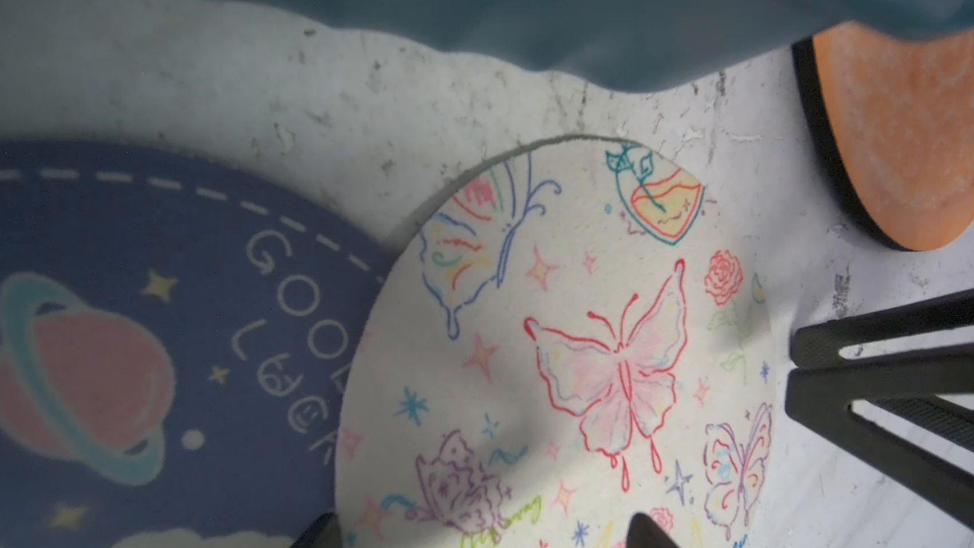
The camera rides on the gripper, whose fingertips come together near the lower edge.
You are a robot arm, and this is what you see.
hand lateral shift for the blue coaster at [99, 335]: Left: 7.8cm.
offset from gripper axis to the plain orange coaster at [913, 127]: Right: 19.3cm; up: 8.1cm.
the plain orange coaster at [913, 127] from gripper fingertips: 24.7cm.
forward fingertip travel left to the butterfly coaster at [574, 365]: 3.9cm.
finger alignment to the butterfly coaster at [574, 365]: Right: 2.5cm; up: 2.1cm.
